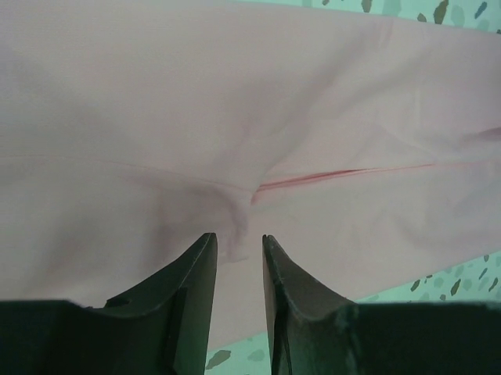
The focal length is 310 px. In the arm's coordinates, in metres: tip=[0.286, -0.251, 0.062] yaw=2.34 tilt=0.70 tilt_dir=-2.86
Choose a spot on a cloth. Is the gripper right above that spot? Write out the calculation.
Cloth: pixel (337, 133)
Spot straight below the gripper: (211, 209)
Error right in the picture: about 0.093 m
Error up in the picture: about 0.047 m
Picture right, in the arm's axes = (cos(yaw), sin(yaw)) = (cos(2.34), sin(2.34)) = (-0.696, 0.718)
Picture up, in the arm's axes = (-sin(yaw), cos(yaw)) = (-0.718, -0.696)
Move = error right * picture right + error up * picture up = 0.093 * (-0.696, 0.718) + 0.047 * (-0.718, -0.696) = (-0.098, 0.034) m
New position = tip + move = (0.286, -0.251) + (-0.098, 0.034) = (0.188, -0.217) m
Distance to move = sqrt((-0.098)^2 + 0.034^2) = 0.104 m
Lined up (within 0.02 m)? 0.104 >= 0.02, so no
